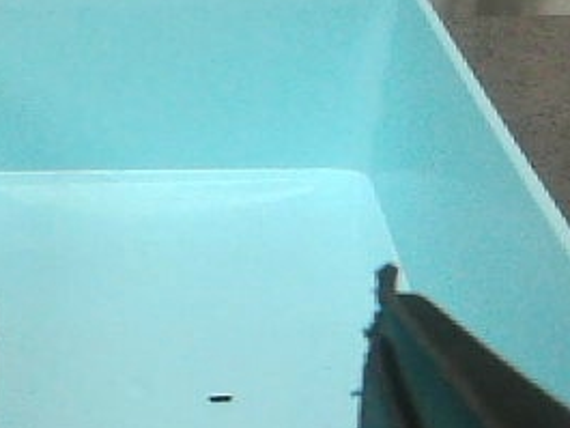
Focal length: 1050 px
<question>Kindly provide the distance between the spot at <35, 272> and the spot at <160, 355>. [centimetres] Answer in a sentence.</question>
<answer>distance from the spot at <35, 272> to the spot at <160, 355> is roughly 7.3 centimetres</answer>
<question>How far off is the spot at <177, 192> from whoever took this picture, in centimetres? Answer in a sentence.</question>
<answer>From the viewpoint of this photo, the spot at <177, 192> is 48.7 centimetres away.</answer>
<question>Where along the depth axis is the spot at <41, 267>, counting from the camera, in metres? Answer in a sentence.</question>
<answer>The depth of the spot at <41, 267> is 0.434 metres.</answer>
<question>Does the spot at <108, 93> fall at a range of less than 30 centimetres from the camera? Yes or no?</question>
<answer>no</answer>
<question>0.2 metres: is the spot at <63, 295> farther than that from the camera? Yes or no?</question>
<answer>yes</answer>
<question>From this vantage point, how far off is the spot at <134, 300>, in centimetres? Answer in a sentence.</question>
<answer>The spot at <134, 300> is at a depth of 42.0 centimetres.</answer>
